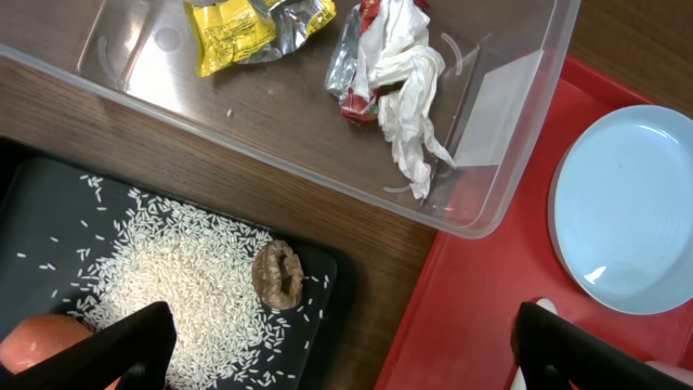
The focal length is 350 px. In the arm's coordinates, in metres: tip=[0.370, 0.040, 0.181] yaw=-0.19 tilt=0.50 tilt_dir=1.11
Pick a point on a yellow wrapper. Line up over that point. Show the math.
Yellow wrapper: at (232, 30)
Spot straight below the gripper: (311, 242)
Gap right in the picture ≈ -0.060 m
Gap up in the picture ≈ 0.155 m
Picture right, in the arm's axes = (cos(yaw), sin(yaw)) = (cos(-0.19), sin(-0.19)) = (0.982, -0.189)
Picture up, in the arm's axes = (-sin(yaw), cos(yaw)) = (0.189, 0.982)
Move = gap right · picture right + gap up · picture up = -0.060 · (0.982, -0.189) + 0.155 · (0.189, 0.982) = (-0.030, 0.164) m
New position = tip + move = (0.370, 0.040) + (-0.030, 0.164) = (0.340, 0.204) m
Length of the move = √((-0.030)² + 0.164²) = 0.167 m
Lined up to begin with (within 0.02 m)? 0.167 ≥ 0.02, so no
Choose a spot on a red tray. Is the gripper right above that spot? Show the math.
Red tray: at (484, 274)
Spot straight below the gripper: (311, 242)
Gap right in the picture ≈ 0.151 m
Gap up in the picture ≈ -0.029 m
Picture right, in the arm's axes = (cos(yaw), sin(yaw)) = (cos(-0.19), sin(-0.19)) = (0.982, -0.189)
Picture up, in the arm's axes = (-sin(yaw), cos(yaw)) = (0.189, 0.982)
Move = gap right · picture right + gap up · picture up = 0.151 · (0.982, -0.189) + (-0.029) · (0.189, 0.982) = (0.143, -0.057) m
New position = tip + move = (0.370, 0.040) + (0.143, -0.057) = (0.513, -0.017) m
Length of the move = √(0.143² + (-0.057)²) = 0.154 m
Lined up (within 0.02 m)? 0.154 ≥ 0.02, so no
